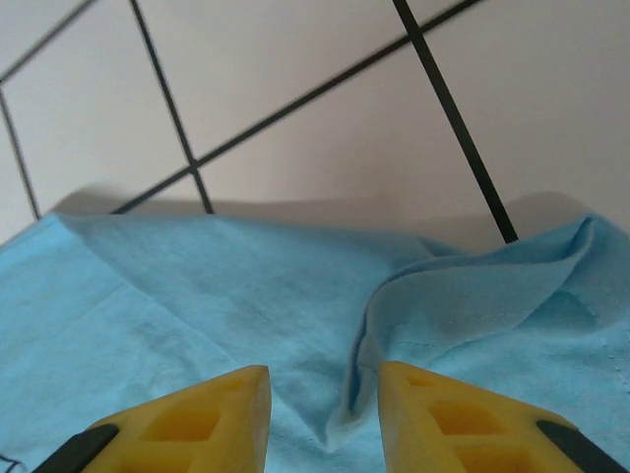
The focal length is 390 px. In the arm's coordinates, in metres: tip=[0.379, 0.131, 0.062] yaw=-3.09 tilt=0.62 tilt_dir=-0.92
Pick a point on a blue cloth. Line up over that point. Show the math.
Blue cloth: at (125, 310)
Spot straight below the gripper: (363, 350)
Offset right in the image ≈ -0.118 m
Offset up in the image ≈ 0.006 m
Image right, in the arm's axes = (cos(yaw), sin(yaw)) = (cos(-3.09), sin(-3.09)) = (-0.999, -0.052)
Image up, in the arm's axes = (-sin(yaw), cos(yaw)) = (0.052, -0.999)
Move = offset right · image right + offset up · image up = -0.118 · (-0.999, -0.052) + 0.006 · (0.052, -0.999) = (0.118, 0.000) m
New position = tip + move = (0.379, 0.131) + (0.118, 0.000) = (0.497, 0.131) m
Distance to move = √(0.118² + 0.000²) = 0.118 m
Lined up before the move (within 0.02 m)? 0.118 ≥ 0.02, so no
